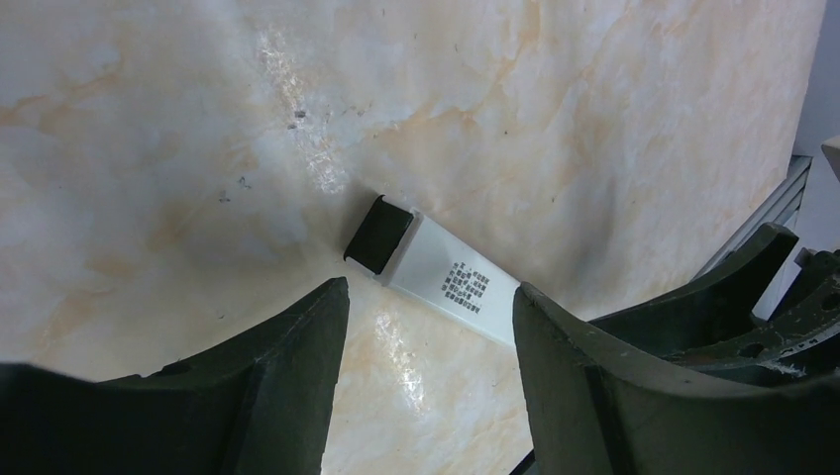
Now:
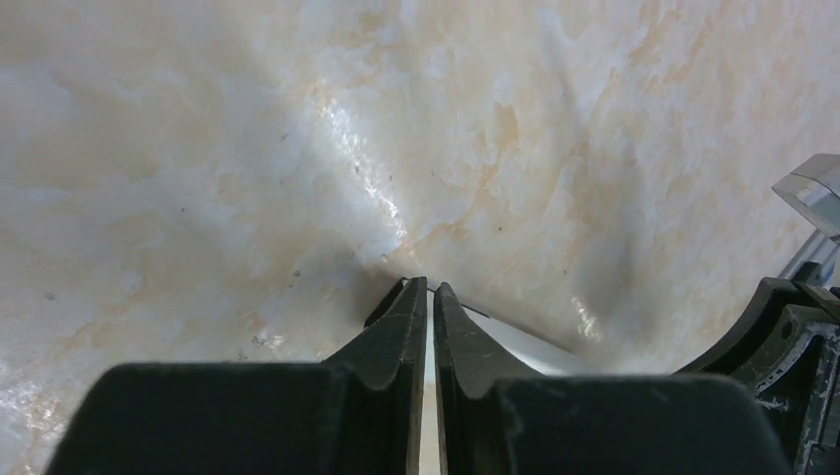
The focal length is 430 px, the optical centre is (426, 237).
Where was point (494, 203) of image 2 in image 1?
[506, 102]
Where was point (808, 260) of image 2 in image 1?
[733, 250]
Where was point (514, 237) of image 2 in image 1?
[516, 147]
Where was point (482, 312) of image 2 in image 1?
[475, 219]
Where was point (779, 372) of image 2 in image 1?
moved
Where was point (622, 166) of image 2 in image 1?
[617, 106]
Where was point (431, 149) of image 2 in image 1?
[459, 19]
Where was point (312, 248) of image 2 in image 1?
[322, 89]
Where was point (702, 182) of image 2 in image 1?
[675, 147]
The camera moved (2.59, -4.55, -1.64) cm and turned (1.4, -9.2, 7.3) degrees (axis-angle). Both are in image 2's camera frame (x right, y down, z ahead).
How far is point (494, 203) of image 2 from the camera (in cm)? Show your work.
In image 1: (506, 102)
Lens distortion: small
Corrected for the turn = (506, 102) rotated by (-1.4, 9.2, -7.3) degrees = (561, 94)
Parallax in y = 94 - 203 = -109 px
Pixels from centre = 94 - 237 = -143 px
Depth = (focal length · move down - pixels from centre · move ahead) / parallax = (430 · (-4.55) - (-143) · (-1.64)) / (-109) = (-1956.5 - 234.52) / (-109) = -2191.02 / (-109) = 20.1 cm
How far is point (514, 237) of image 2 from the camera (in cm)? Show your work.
In image 1: (516, 147)
Lens distortion: small
Corrected for the turn = (516, 147) rotated by (-1.4, 9.2, -7.3) degrees = (578, 138)
Parallax in y = 138 - 237 = -99 px
Pixels from centre = 138 - 237 = -99 px
Depth = (focal length · move down - pixels from centre · move ahead) / parallax = (430 · (-4.55) - (-99) · (-1.64)) / (-99) = (-1956.5 - 162.36) / (-99) = -2118.86 / (-99) = 21.4 cm
